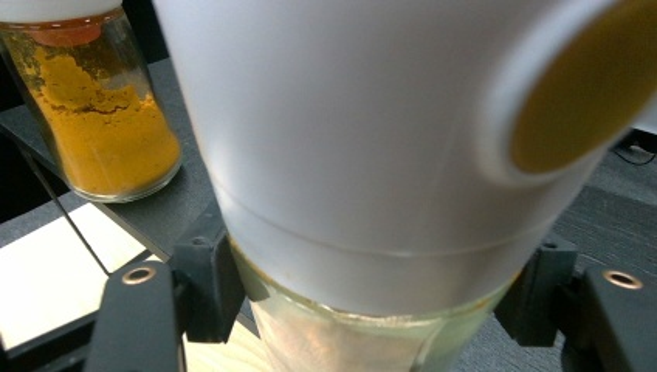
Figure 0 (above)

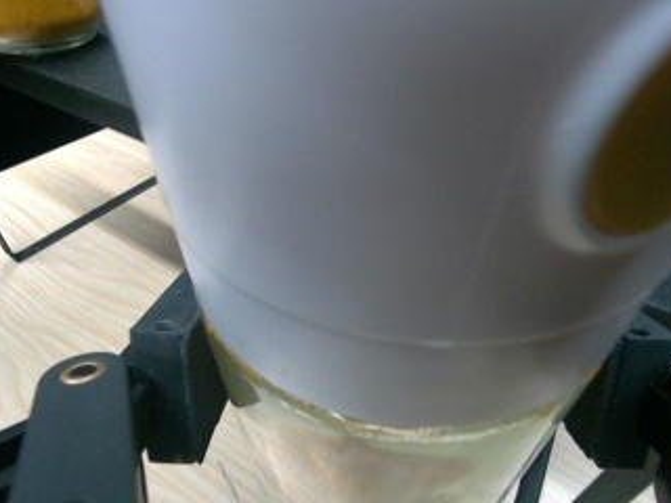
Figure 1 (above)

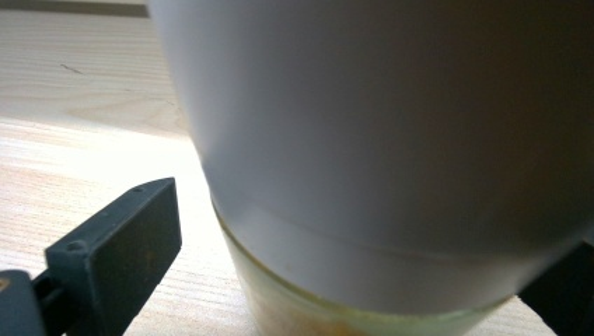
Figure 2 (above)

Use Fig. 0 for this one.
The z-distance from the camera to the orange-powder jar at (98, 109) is 7in.
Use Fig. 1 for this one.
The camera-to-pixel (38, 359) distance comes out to 14in.
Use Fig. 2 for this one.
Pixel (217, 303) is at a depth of 5in.
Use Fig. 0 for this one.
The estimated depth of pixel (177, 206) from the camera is 8in.
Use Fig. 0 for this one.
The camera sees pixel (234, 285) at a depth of 3in.
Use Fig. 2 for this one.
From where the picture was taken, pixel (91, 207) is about 7in away.
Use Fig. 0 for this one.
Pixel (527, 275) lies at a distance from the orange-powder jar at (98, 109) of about 8in.
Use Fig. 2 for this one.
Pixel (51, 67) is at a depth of 11in.
